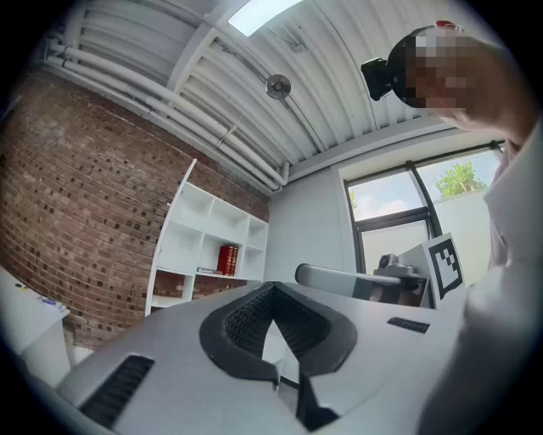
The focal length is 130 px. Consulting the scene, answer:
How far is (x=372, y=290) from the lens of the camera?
90 millimetres

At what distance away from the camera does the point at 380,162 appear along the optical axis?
123.6 cm

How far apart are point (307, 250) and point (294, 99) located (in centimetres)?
163.7

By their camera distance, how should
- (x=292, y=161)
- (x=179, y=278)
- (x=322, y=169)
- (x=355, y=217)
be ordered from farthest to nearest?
1. (x=292, y=161)
2. (x=322, y=169)
3. (x=355, y=217)
4. (x=179, y=278)

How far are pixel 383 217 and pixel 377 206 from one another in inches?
7.85

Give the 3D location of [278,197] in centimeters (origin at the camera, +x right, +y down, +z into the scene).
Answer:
(11.9, -33.0, 202.9)

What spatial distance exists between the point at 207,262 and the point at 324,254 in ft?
3.825

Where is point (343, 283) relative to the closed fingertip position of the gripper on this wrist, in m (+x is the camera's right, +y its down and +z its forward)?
(0.058, 0.006, -0.009)

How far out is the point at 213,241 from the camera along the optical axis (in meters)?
1.204

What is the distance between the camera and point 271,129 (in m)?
1.408

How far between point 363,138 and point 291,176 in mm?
1094

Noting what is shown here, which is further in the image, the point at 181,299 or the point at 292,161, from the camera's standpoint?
the point at 292,161

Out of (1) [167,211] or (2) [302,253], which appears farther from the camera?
(2) [302,253]

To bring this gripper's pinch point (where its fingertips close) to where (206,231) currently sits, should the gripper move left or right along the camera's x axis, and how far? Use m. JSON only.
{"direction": "left", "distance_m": 0.519}

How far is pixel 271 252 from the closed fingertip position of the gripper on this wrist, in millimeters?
1651

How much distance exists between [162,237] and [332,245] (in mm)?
1366

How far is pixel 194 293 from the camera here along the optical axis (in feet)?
3.303

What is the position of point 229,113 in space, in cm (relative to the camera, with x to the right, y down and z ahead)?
(-49.1, -123.3, 122.3)

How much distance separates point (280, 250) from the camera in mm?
1620

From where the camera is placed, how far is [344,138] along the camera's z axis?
137.0cm

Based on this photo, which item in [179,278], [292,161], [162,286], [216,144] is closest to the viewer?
[162,286]

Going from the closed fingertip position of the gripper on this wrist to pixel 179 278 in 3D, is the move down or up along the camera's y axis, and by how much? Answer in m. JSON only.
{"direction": "down", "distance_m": 0.478}

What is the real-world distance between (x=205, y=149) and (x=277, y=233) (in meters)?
1.416

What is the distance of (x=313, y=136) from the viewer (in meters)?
1.402

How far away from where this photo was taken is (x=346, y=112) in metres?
1.048

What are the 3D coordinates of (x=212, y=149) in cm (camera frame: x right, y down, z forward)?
(-67.1, -78.1, 129.2)

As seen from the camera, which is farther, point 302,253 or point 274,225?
point 274,225
